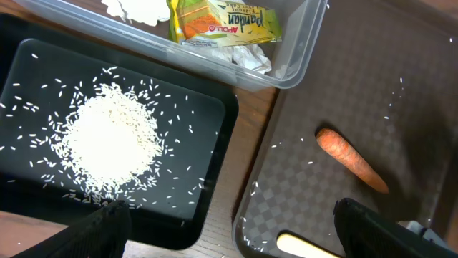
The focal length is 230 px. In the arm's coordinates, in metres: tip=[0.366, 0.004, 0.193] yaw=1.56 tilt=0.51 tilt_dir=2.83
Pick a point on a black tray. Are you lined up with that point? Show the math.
Black tray: at (167, 226)
Going straight down, the gripper lands at: (204, 160)
Gap right in the image ≈ -0.044 m
Gap up in the image ≈ -0.080 m
Image right, in the arm's axes = (cos(yaw), sin(yaw)) = (cos(1.56), sin(1.56)) = (0.011, 1.000)
Image up, in the arm's axes = (-sin(yaw), cos(yaw)) = (-1.000, 0.011)
Move = gap right × image right + gap up × image up = -0.044 × (0.011, 1.000) + (-0.080) × (-1.000, 0.011) = (0.080, -0.045) m
Target = tip + move = (0.366, 0.004) + (0.080, -0.045) = (0.446, -0.041) m
Length of the move = √(0.080² + (-0.045)²) = 0.092 m
Lined up (within 0.02 m)? 0.092 ≥ 0.02, so no
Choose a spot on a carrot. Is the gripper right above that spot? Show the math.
Carrot: at (333, 143)
Going straight down, the gripper lands at: (204, 160)
Gap right in the image ≈ 0.165 m
Gap up in the image ≈ 0.023 m
Image right, in the arm's axes = (cos(yaw), sin(yaw)) = (cos(1.56), sin(1.56)) = (0.011, 1.000)
Image up, in the arm's axes = (-sin(yaw), cos(yaw)) = (-1.000, 0.011)
Move = gap right × image right + gap up × image up = 0.165 × (0.011, 1.000) + 0.023 × (-1.000, 0.011) = (-0.021, 0.165) m
Target = tip + move = (0.366, 0.004) + (-0.021, 0.165) = (0.345, 0.169) m
Length of the move = √((-0.021)² + 0.165²) = 0.166 m
Lined up (within 0.02 m)? 0.166 ≥ 0.02, so no
